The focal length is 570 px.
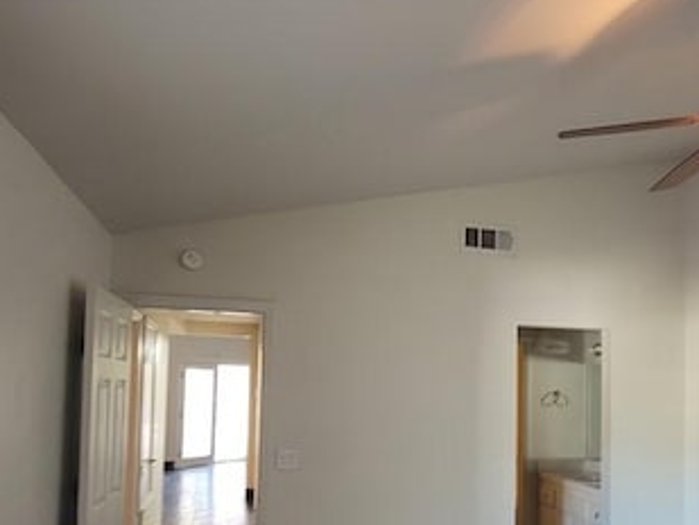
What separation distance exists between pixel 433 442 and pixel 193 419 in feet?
27.0

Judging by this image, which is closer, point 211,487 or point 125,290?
point 125,290

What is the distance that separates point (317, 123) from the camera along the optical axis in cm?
252

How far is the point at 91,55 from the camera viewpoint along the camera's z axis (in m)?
1.86

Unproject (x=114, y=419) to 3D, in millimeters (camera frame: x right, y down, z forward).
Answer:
(-1175, 828, 3020)

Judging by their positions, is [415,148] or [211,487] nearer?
[415,148]

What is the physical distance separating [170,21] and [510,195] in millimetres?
2737

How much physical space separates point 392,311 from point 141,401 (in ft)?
6.89

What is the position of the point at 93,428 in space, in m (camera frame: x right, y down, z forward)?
(-1.14, 0.78, 2.71)

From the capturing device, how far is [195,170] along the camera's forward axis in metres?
2.81

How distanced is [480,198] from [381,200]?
691 millimetres

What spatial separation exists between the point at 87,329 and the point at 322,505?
165 centimetres

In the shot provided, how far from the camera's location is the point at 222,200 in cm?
329

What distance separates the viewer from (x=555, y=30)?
2.06 metres

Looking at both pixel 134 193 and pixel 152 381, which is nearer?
pixel 134 193

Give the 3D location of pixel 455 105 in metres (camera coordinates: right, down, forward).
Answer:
(0.47, -0.64, 2.54)

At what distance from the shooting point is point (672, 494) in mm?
3698

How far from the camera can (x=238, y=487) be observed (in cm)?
874

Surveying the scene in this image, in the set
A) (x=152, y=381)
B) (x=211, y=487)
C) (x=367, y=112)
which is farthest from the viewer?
(x=211, y=487)

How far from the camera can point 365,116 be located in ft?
8.28

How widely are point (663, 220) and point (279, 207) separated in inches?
110

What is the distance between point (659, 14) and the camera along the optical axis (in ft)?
6.95

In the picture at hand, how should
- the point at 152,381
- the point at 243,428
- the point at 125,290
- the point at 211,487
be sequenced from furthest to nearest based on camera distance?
the point at 243,428 → the point at 211,487 → the point at 152,381 → the point at 125,290
